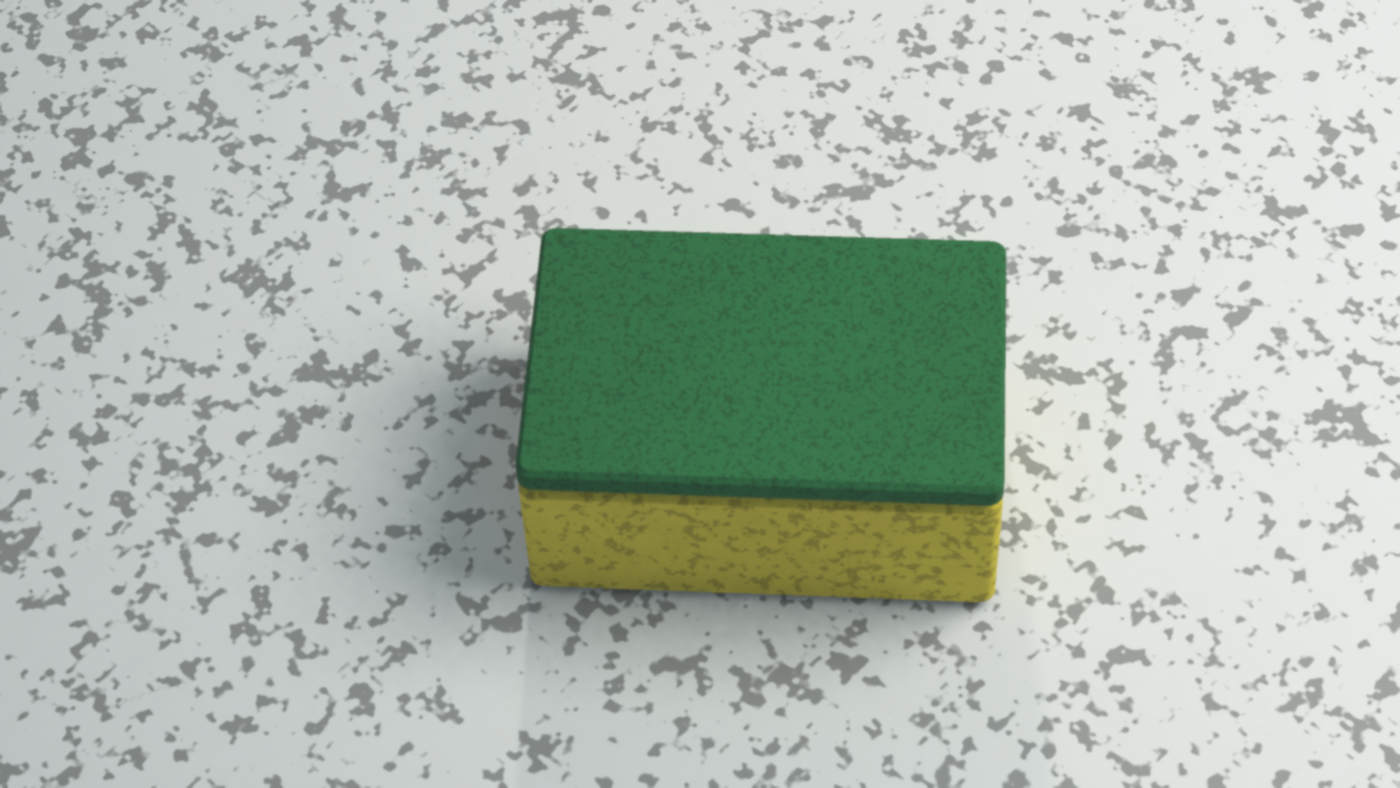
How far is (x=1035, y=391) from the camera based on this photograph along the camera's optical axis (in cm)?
63.1

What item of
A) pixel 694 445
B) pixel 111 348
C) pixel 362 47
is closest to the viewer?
pixel 694 445

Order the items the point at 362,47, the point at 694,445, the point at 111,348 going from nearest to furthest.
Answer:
the point at 694,445, the point at 111,348, the point at 362,47

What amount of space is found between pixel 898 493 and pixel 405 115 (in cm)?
16.2

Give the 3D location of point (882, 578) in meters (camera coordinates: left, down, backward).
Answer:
(-0.034, 0.034, -0.597)

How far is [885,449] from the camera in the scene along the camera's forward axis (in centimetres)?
57.6

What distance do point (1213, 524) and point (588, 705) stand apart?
4.92 inches

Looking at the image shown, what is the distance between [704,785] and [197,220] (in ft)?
0.557

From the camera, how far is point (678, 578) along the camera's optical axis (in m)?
0.601

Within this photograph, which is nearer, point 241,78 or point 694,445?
point 694,445

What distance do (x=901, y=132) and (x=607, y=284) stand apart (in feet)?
0.325

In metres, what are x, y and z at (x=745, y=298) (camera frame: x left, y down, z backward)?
(-0.008, -0.018, -0.597)

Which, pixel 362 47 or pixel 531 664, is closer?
pixel 531 664

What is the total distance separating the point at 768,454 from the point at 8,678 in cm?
15.0

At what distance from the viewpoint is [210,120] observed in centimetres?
67.8

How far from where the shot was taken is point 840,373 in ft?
1.923

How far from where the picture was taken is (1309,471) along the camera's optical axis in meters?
0.619

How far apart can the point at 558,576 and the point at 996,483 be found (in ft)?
0.288

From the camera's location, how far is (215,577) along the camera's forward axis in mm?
612

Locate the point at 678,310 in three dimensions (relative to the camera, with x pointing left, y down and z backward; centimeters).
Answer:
(0.4, -1.6, -59.6)

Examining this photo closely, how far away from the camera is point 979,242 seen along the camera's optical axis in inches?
23.73

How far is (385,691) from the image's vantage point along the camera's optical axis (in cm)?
59.6
